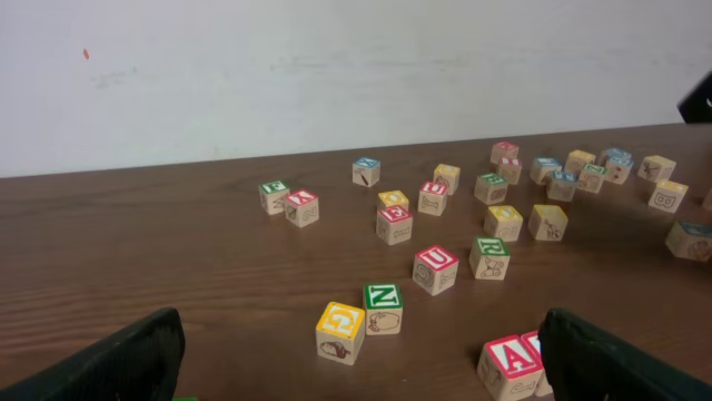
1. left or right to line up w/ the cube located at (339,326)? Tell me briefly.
Should be left.
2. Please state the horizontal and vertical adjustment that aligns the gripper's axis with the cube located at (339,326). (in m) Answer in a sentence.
It's 0.01 meters to the left and 0.13 meters down in the gripper's frame.
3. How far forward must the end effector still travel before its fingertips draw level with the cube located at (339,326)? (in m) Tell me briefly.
Roughly 0.13 meters ahead of the tips.
